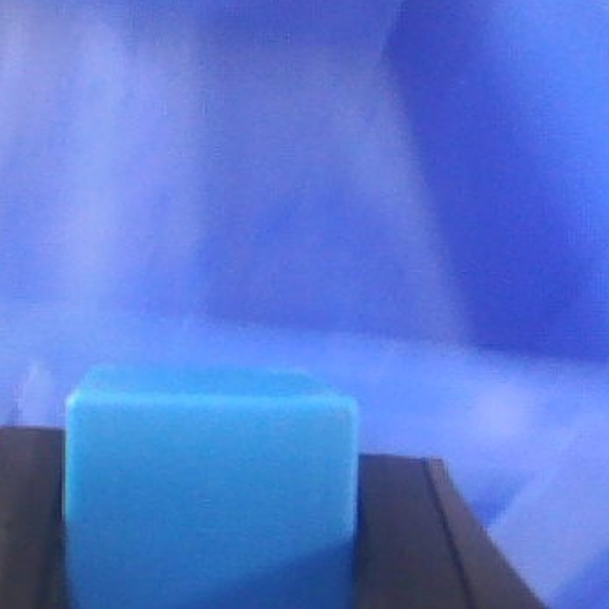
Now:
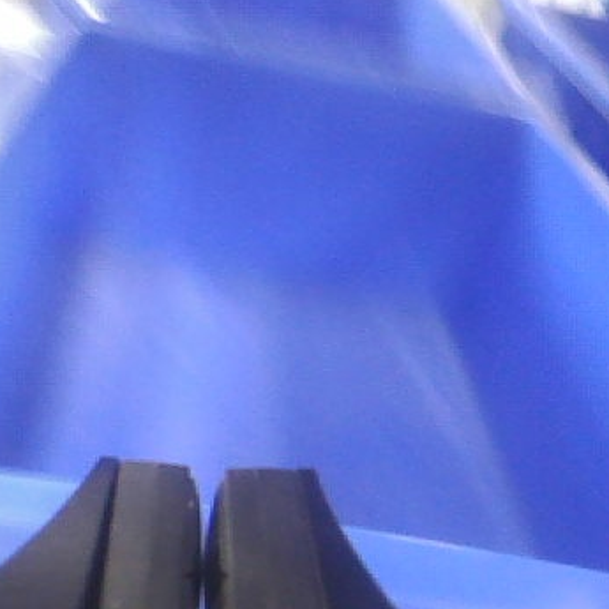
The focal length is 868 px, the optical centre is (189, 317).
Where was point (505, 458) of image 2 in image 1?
[436, 225]
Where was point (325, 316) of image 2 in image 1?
[254, 77]
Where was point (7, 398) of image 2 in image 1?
out of view
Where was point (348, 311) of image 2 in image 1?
[279, 71]
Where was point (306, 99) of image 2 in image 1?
out of view
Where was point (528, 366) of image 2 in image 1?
[467, 127]
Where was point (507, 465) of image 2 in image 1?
[438, 233]
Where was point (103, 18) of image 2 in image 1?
out of view
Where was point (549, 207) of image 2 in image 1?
out of view
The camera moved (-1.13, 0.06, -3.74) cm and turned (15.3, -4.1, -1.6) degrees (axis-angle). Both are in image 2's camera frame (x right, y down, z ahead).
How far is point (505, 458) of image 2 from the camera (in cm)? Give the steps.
Match in image 1: (436, 225)
Lens distortion: small
With the camera's turn undone = (436, 225) rotated by (-15.3, 4.1, 1.6) degrees = (507, 467)
Disparity in y = 467 - 458 = 9 px, too small to triangulate
Depth ≈ 55.7 cm
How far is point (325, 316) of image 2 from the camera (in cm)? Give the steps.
Match in image 1: (254, 77)
Lens distortion: small
With the camera's turn undone = (254, 77) rotated by (-15.3, 4.1, 1.6) degrees = (317, 316)
Disparity in x = 317 - 325 = -8 px, too small to triangulate
Depth ≈ 67.7 cm
